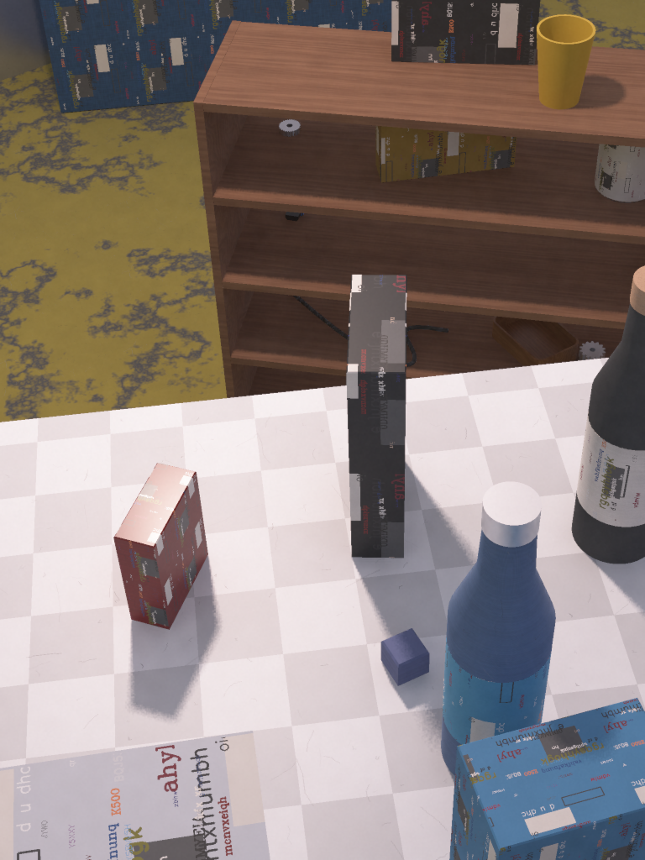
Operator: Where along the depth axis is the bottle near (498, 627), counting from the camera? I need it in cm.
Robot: about 74.5cm
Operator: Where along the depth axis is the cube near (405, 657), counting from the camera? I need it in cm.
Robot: about 89.5cm
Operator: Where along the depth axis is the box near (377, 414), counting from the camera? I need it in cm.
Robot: about 88.1cm
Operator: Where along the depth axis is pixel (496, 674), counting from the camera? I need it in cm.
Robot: about 76.5cm
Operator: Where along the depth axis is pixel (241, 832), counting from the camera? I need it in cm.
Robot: about 83.6cm
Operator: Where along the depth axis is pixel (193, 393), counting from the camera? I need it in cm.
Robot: about 226.7cm
